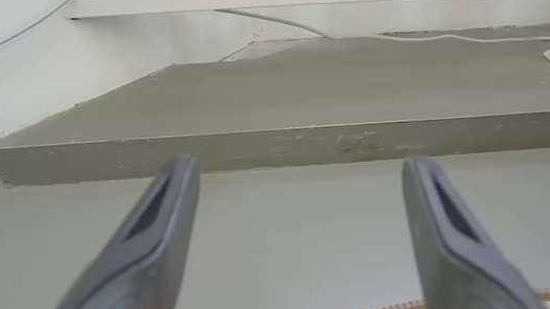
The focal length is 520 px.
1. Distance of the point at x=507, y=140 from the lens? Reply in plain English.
The depth of the point at x=507, y=140 is 32.0 inches.
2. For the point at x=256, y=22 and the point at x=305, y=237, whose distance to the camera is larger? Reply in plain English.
Between the point at x=256, y=22 and the point at x=305, y=237, the object deeper in the scene is the point at x=256, y=22.
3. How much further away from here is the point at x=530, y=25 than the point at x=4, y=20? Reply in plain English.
The point at x=530, y=25 sits deeper in the scene than the point at x=4, y=20, by 13.1 inches.
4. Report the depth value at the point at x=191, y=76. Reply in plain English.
The depth of the point at x=191, y=76 is 36.9 inches.
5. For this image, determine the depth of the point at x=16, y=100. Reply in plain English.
The distance from the camera to the point at x=16, y=100 comes out to 30.9 inches.
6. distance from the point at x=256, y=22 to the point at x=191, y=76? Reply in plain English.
A straight line from the point at x=256, y=22 to the point at x=191, y=76 would be 7.2 inches long.
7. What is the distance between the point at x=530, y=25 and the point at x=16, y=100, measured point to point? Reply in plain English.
From the point at x=530, y=25 to the point at x=16, y=100 it is 38.7 inches.
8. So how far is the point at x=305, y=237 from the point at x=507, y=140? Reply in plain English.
The straight-line distance between the point at x=305, y=237 and the point at x=507, y=140 is 14.7 inches.
